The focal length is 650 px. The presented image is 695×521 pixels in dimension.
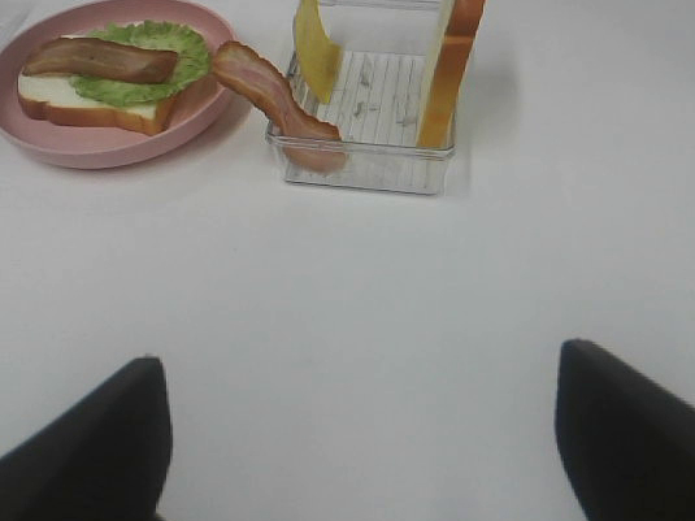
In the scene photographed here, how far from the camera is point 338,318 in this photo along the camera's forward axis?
413mm

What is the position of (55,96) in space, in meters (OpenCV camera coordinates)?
(-0.232, -0.130, 0.515)

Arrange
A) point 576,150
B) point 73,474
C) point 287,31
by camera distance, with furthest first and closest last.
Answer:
point 287,31, point 576,150, point 73,474

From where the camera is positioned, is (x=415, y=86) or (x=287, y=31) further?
(x=287, y=31)

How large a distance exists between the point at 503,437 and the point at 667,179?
0.246 meters

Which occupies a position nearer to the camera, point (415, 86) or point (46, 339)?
point (46, 339)

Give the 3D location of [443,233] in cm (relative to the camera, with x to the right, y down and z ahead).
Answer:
(6.7, -1.9, 45.4)

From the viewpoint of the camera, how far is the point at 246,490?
1.154 feet

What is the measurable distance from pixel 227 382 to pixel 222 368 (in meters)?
0.010

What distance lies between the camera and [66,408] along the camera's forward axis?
382mm

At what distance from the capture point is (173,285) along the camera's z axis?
17.01 inches

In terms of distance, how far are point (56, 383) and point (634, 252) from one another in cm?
37.6

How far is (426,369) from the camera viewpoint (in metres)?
0.391

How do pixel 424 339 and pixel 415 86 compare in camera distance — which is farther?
pixel 415 86

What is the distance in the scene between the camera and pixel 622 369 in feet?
0.344

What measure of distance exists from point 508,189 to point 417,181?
0.069m

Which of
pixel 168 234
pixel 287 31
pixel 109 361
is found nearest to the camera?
pixel 109 361

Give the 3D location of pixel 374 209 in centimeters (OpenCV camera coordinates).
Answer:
(2.0, -3.7, 46.8)

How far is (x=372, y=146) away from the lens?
1.458ft

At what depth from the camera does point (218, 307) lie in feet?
1.380

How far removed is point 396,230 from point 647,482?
0.368m

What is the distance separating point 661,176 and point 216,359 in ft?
1.137

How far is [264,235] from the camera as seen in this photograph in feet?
1.496
